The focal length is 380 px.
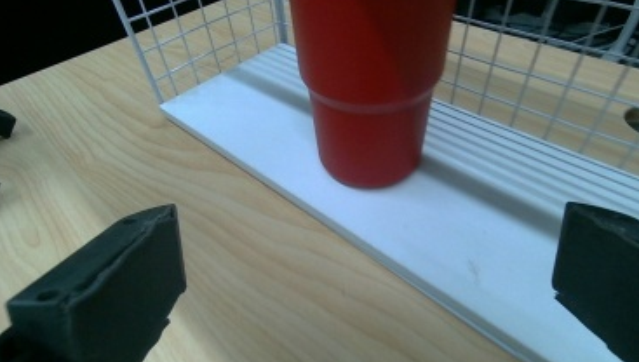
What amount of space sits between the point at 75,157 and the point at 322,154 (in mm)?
221

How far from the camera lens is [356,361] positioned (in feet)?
0.63

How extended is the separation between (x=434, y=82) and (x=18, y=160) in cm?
34.8

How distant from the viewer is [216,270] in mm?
237

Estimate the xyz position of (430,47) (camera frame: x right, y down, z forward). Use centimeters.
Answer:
(5.7, -6.7, 19.0)

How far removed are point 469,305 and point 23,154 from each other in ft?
1.25

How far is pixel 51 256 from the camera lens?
10.08 inches

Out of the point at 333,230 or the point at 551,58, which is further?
the point at 551,58

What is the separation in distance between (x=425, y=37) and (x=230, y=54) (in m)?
0.32

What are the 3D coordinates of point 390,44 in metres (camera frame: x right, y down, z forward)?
(0.034, -0.065, 0.180)

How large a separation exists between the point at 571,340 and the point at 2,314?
0.31 m

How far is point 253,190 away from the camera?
11.16 inches

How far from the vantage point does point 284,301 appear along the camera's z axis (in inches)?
8.60

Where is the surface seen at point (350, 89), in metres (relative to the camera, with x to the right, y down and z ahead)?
(0.017, -0.048, 0.200)

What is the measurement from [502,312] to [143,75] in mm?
412

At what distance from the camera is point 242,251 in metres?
0.25

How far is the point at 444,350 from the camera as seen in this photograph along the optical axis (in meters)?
0.19

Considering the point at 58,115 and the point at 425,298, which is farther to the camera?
the point at 58,115

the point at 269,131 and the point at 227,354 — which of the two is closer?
the point at 227,354

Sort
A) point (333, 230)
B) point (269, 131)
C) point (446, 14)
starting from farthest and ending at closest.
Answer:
point (269, 131)
point (333, 230)
point (446, 14)

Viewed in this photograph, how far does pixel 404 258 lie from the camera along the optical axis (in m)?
0.22

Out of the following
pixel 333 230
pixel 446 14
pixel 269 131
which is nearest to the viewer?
pixel 446 14

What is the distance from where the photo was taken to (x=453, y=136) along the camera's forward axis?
0.941 ft
